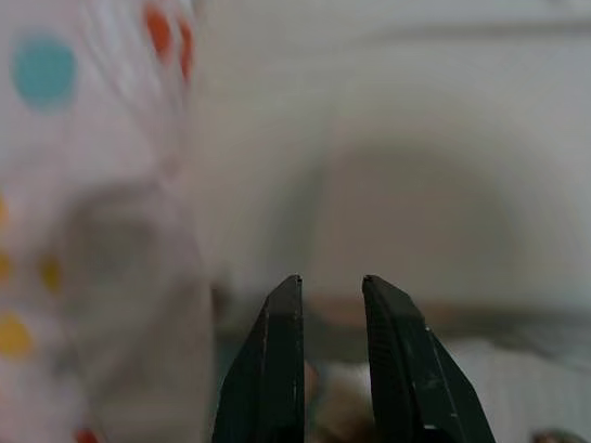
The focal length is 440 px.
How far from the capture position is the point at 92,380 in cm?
19.2

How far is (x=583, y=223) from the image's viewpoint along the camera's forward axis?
1.040 ft

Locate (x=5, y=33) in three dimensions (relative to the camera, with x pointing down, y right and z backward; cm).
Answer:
(-7.7, -11.8, -17.7)

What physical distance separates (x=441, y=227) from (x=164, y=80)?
0.680 ft

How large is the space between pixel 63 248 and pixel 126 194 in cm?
3.9

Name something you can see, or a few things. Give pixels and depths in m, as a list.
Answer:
- pillow (37,248): 0.173 m

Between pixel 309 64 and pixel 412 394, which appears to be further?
pixel 309 64

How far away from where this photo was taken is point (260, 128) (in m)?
0.321

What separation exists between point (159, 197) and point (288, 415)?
0.180 meters

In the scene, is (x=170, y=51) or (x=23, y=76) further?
(x=170, y=51)

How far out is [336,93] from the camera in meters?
0.330

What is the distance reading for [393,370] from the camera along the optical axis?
80 millimetres

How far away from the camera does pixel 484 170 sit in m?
0.323

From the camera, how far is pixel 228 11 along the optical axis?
0.341 m

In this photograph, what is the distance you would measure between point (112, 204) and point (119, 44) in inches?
3.28

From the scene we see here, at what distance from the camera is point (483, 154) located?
32.5 cm

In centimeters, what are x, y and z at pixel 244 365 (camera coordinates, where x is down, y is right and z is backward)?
(2.6, -0.9, -7.9)
